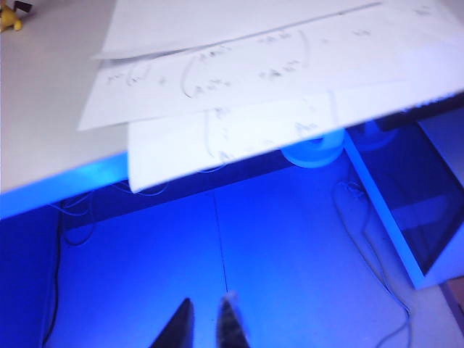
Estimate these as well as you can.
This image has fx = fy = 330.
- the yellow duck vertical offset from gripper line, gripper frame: up: 4.2 centimeters
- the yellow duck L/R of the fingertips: left
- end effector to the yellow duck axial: 29.5 centimeters
